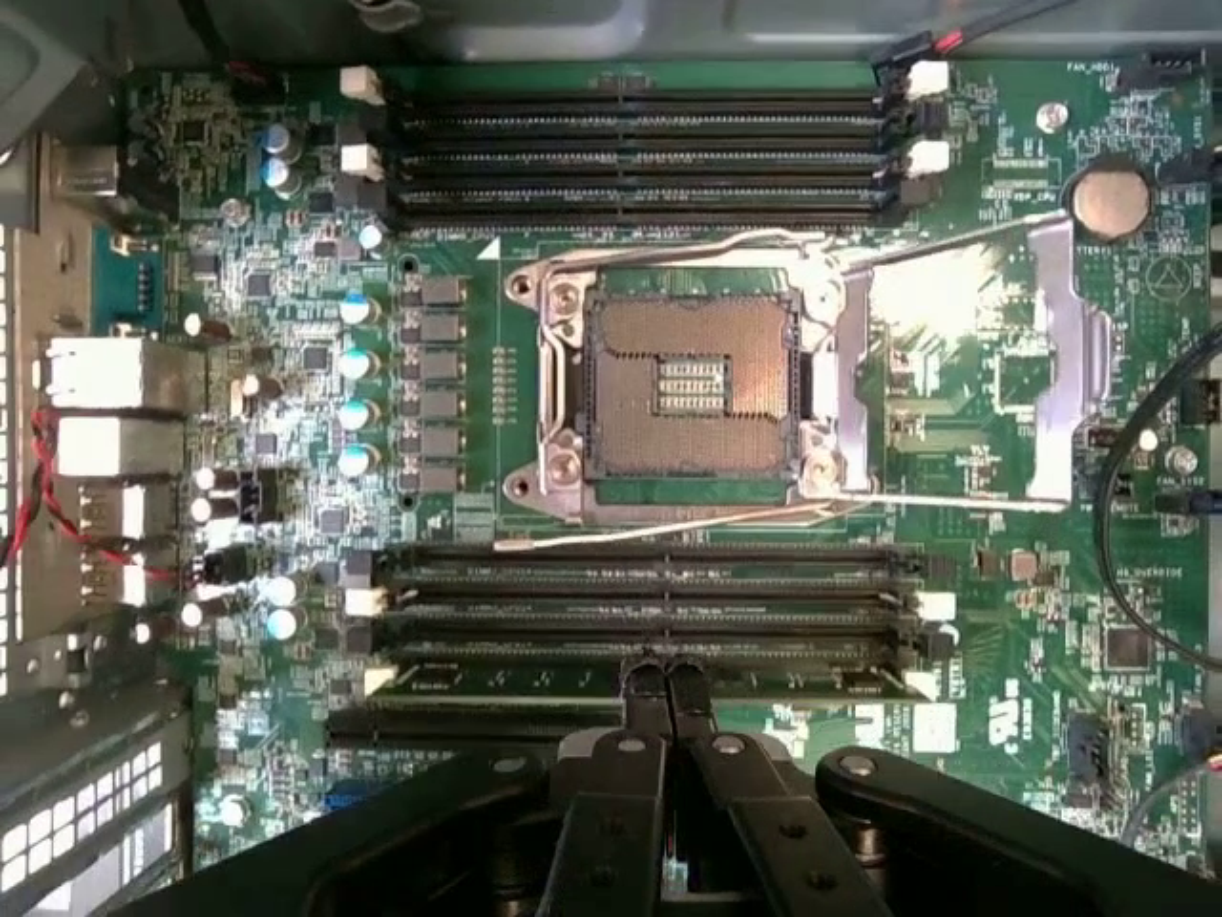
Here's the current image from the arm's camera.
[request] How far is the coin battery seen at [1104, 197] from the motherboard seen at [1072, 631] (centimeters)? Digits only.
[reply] 11.8
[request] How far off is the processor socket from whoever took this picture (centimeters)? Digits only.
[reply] 20.8
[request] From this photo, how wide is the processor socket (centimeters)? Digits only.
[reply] 5.7
